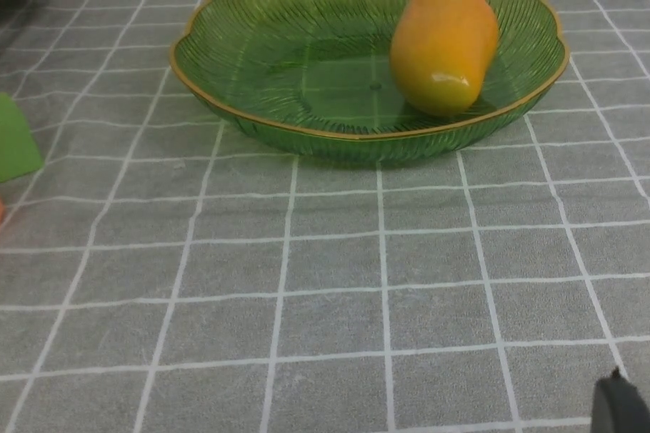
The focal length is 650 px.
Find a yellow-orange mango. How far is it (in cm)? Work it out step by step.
Location: (444, 38)
Edge pixels: (389, 58), (493, 58)
Apparent span = 493 - 389 = 104 px
Actual span ~ 6.2 cm
Depth = focal length * actual span / apparent span = 650 * 6.2 / 104 = 38.8 cm
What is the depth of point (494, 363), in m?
0.266
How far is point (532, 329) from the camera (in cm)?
27.9
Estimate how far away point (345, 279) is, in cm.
30.3
